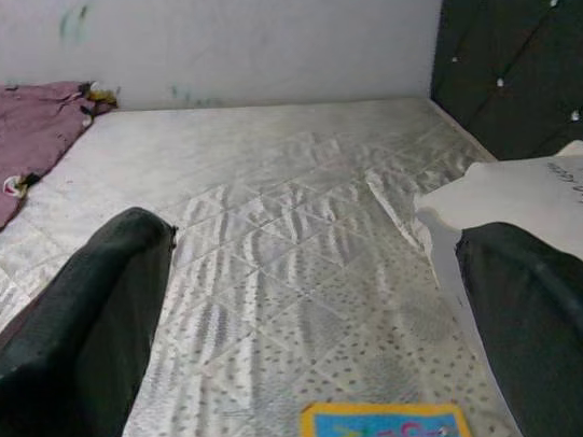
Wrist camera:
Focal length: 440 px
**Question:** For this photo, is pixel (223, 264) or pixel (401, 402) closer to the camera? Answer in JSON.
**Answer:** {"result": "pixel (401, 402)"}

**Question:** Could you estimate how far pixel (310, 357) is from the camera? (Unit: cm) Answer in JSON.
**Answer:** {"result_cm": 58.7}

**Question:** camera to pixel (271, 126) distance pls
(Unit: cm) Answer in JSON.
**Answer:** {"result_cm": 129.2}

**Question:** how far away is pixel (310, 357) from pixel (271, 126)
(Unit: cm) Answer in JSON.
**Answer:** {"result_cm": 84.3}

**Question:** What depth does the camera see pixel (507, 186) at? (Unit: cm) Answer in JSON.
**Answer:** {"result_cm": 66.2}

